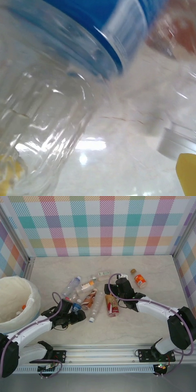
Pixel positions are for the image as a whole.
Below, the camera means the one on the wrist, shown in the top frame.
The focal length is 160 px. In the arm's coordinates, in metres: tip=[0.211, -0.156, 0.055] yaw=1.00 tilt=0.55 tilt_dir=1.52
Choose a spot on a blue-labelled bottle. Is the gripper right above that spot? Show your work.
Blue-labelled bottle: pixel (100, 25)
Spot straight below the gripper: (72, 138)
Offset right in the image ≈ 0.020 m
Offset up in the image ≈ 0.082 m
Image right, in the arm's axes = (cos(yaw), sin(yaw)) = (cos(1.00), sin(1.00)) = (0.540, 0.841)
Image up, in the arm's axes = (-sin(yaw), cos(yaw)) = (-0.841, 0.540)
Move = offset right · image right + offset up · image up = 0.020 · (0.540, 0.841) + 0.082 · (-0.841, 0.540) = (-0.058, 0.061) m
New position = tip + move = (0.211, -0.156) + (-0.058, 0.061) = (0.153, -0.095) m
Length of the move = √((-0.058)² + 0.061²) = 0.084 m
Lined up (within 0.02 m)? 0.084 ≥ 0.02, so no
